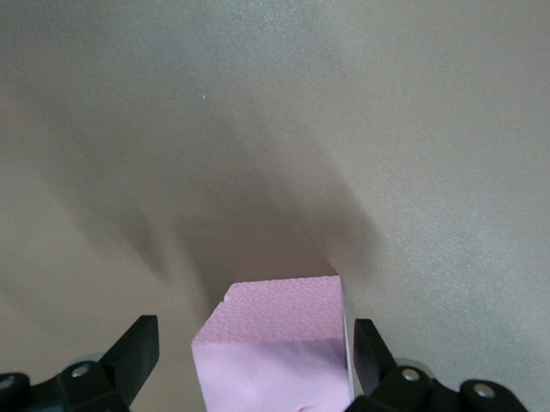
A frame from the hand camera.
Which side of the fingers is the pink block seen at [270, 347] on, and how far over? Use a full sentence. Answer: To be in line with the pink block seen at [270, 347], the fingertips should slide 0.8 cm to the right.
